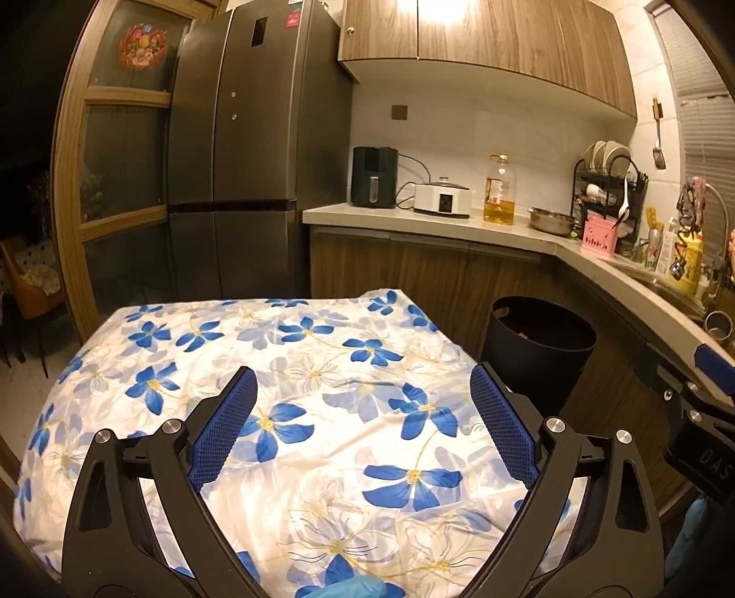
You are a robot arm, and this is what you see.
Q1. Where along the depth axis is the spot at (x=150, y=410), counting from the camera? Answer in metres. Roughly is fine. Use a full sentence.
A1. The depth of the spot at (x=150, y=410) is 0.26 m.

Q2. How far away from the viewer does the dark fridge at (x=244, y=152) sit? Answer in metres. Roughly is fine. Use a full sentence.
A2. Seen from the camera, the dark fridge at (x=244, y=152) lies at a depth of 0.89 m.

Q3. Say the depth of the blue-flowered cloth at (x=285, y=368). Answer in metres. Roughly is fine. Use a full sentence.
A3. The distance from the camera to the blue-flowered cloth at (x=285, y=368) is 0.40 m.

